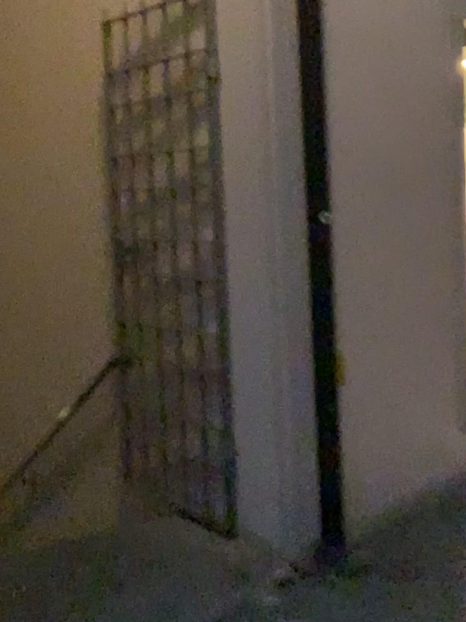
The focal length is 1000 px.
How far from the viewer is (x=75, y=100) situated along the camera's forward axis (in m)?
4.88

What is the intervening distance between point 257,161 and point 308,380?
0.81m

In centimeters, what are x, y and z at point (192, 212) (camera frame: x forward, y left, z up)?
(397, 16, 39)

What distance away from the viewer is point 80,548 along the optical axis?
3.90 m

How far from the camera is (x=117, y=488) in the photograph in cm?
467

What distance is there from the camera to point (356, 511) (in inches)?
160

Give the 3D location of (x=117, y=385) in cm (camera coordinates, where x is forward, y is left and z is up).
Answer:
(470, 54, -35)

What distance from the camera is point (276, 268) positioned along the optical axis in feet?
11.8

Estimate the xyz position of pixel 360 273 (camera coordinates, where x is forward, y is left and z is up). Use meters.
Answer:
(3.94, -0.50, 0.15)

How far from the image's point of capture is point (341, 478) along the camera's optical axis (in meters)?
3.93

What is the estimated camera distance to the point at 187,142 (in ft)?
12.9

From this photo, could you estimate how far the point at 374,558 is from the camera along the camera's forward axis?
144 inches

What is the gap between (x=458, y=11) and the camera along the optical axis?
4.48 meters
